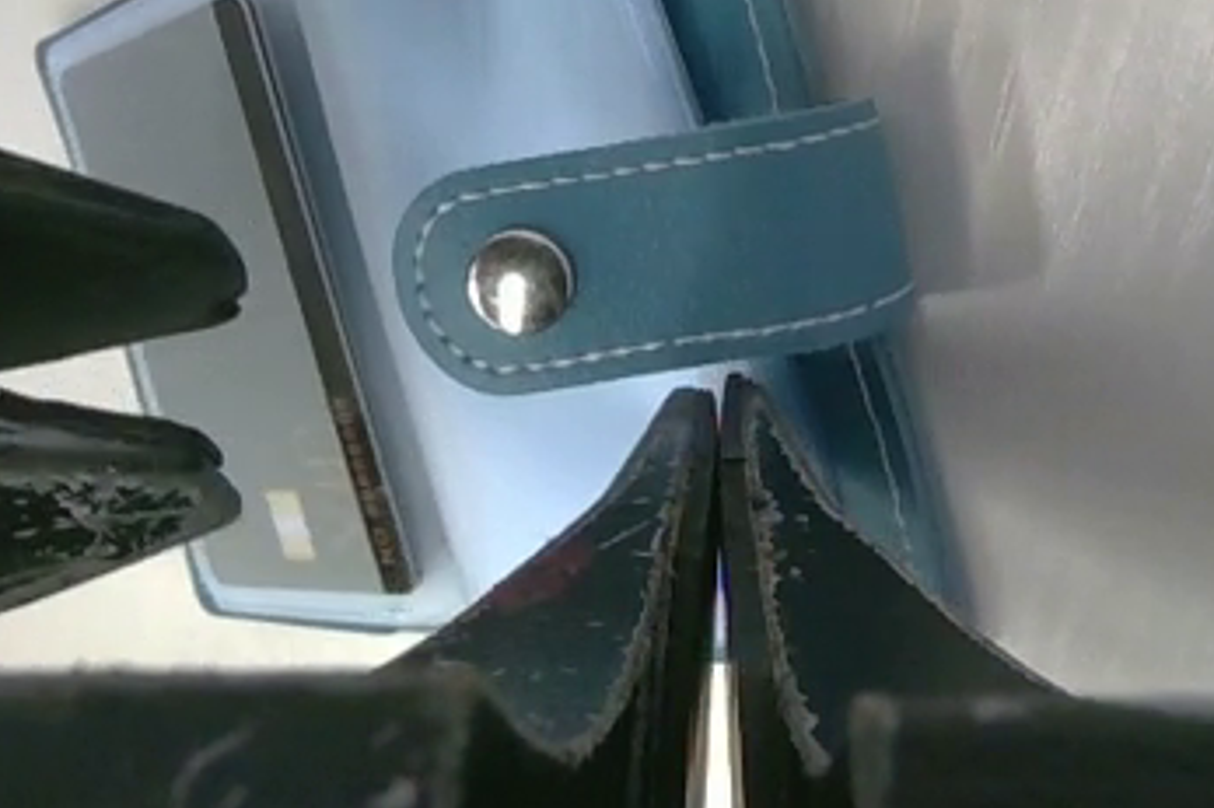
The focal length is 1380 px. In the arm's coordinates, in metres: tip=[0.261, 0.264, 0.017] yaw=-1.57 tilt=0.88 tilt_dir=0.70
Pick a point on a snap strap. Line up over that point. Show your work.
Snap strap: at (673, 274)
Where the gripper would land: (760, 401)
Offset right in the picture ≈ 0.009 m (measured in the arm's xy plane; from this camera angle, the point appears left of the landing spot)
Offset up in the picture ≈ 0.021 m
Picture right, in the arm's axes = (cos(yaw), sin(yaw)) = (cos(-1.57), sin(-1.57)) = (0.001, -1.000)
Picture up, in the arm's axes = (-sin(yaw), cos(yaw)) = (1.000, 0.001)
Move = offset right × picture right + offset up × picture up = 0.009 × (0.001, -1.000) + 0.021 × (1.000, 0.001) = (0.021, -0.009) m
Target = tip + move = (0.261, 0.264) + (0.021, -0.009) = (0.282, 0.255) m
Distance to move = √(0.021² + (-0.009)²) = 0.023 m
Already lined up (within 0.02 m)? 0.023 ≥ 0.02, so no
